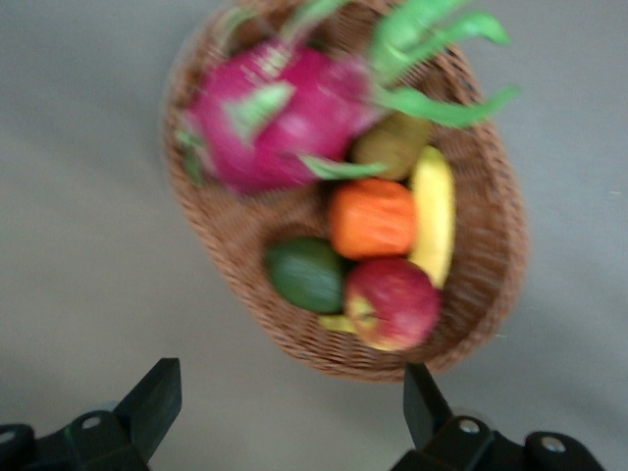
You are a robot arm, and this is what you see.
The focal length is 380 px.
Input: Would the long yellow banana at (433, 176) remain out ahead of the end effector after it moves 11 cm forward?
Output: yes
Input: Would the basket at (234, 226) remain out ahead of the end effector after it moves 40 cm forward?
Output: no
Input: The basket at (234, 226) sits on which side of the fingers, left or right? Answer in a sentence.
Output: Aligning the TCP with the basket at (234, 226) requires a shift to the left.
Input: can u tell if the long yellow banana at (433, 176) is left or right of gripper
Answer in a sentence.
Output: Horizontally, the long yellow banana at (433, 176) is offset from the gripper to the right.
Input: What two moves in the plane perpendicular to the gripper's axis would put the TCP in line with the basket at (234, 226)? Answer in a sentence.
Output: The alignment correction needed for the basket at (234, 226) in the gripper's frame is 6.3 cm left and 5.9 cm up.
